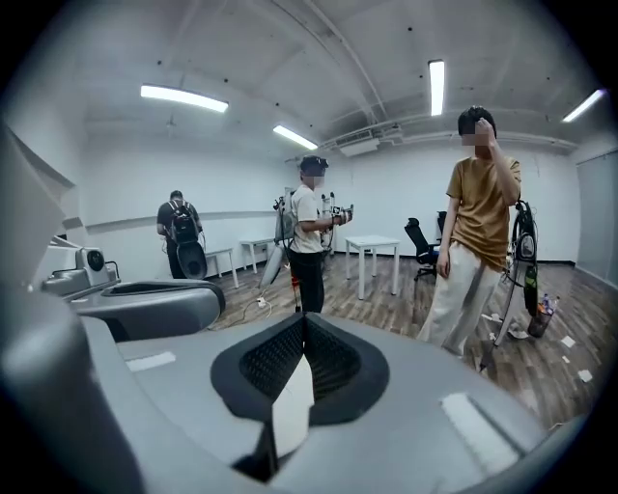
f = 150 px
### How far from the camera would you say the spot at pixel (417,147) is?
Estimated at 230.4 cm.

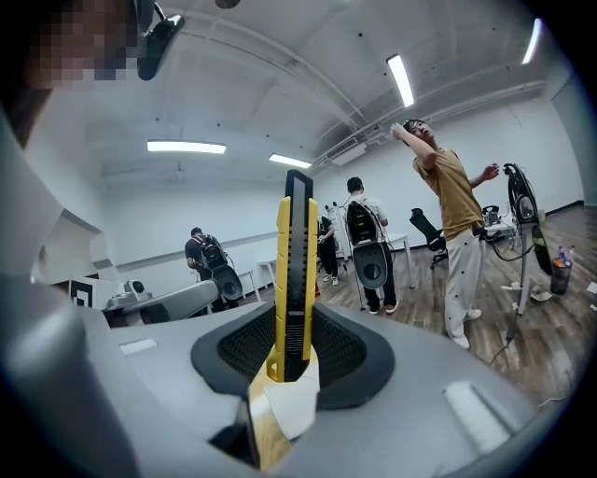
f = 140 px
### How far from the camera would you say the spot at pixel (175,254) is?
Estimated at 216.6 cm.

